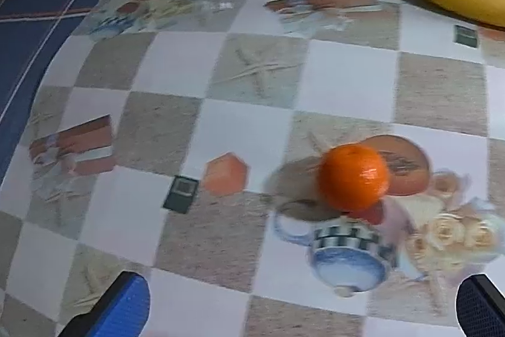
Quick one: depth of the orange seen at (x=352, y=175)?
1. 11.3 in
2. 7.7 in
2
Quick check: the orange seen at (x=352, y=175) wider than 3 in?
1. No
2. Yes
1
